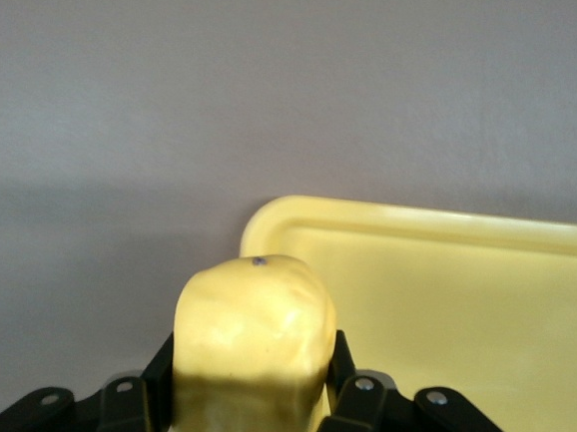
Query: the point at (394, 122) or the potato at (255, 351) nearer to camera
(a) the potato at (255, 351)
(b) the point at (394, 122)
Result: a
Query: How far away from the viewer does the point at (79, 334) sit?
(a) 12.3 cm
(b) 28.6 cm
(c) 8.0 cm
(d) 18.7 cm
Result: b
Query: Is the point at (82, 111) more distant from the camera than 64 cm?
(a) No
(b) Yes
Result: a
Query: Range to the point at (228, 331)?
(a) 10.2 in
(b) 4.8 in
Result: b
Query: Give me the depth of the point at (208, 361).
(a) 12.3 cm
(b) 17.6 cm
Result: a
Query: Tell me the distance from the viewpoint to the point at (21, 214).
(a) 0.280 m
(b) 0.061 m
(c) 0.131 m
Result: a
